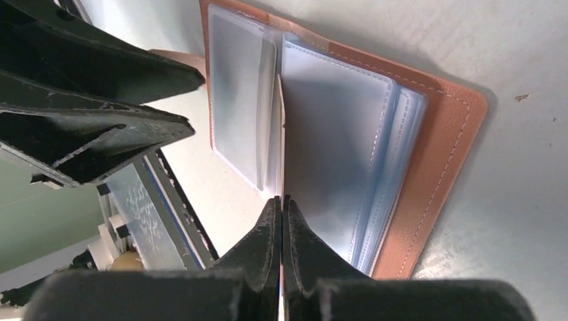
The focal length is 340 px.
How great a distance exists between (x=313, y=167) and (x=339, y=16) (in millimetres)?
64

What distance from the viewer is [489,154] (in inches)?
3.92

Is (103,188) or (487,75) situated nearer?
(487,75)

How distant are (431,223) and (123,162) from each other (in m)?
0.169

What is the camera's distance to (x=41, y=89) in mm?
164

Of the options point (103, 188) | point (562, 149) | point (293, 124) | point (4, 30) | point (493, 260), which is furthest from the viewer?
point (103, 188)

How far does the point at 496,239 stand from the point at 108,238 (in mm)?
1150

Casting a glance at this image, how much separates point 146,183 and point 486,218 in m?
0.439

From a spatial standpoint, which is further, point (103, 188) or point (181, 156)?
point (103, 188)

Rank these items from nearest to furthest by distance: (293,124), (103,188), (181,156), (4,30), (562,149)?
(562,149) < (293,124) < (4,30) < (181,156) < (103,188)

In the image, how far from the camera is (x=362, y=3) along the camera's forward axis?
0.117 meters

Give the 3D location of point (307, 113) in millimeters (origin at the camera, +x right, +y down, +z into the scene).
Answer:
(10, -20, 148)

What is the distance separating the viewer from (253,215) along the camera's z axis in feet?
0.799

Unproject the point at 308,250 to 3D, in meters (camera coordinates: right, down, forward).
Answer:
(0.006, 0.023, 0.088)

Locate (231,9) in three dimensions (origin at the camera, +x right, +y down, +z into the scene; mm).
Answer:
(-27, -78, 177)

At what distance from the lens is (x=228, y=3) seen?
178mm

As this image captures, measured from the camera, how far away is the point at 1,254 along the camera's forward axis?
1675 millimetres

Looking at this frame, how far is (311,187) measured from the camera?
0.531ft

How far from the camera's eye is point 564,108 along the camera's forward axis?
8.2 cm

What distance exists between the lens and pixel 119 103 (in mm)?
177

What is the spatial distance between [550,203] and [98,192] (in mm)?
933

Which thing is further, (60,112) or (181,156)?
(181,156)

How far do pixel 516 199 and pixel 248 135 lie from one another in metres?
0.129
